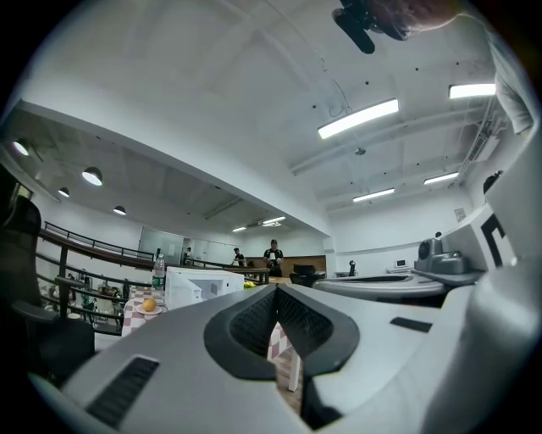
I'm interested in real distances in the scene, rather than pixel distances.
Operator: Please determine how far apart the point at column 174, row 130 and the point at column 364, row 249 are. Reply in plain English.
Robot: approx 5.87 meters
Operator: Camera distance of the point at column 369, row 242? Reply in plain English.
Robot: Somewhere near 3.97 meters.
Operator: whether the point at column 322, row 191 is farther from the viewer than the point at column 365, row 115
Robot: Yes.
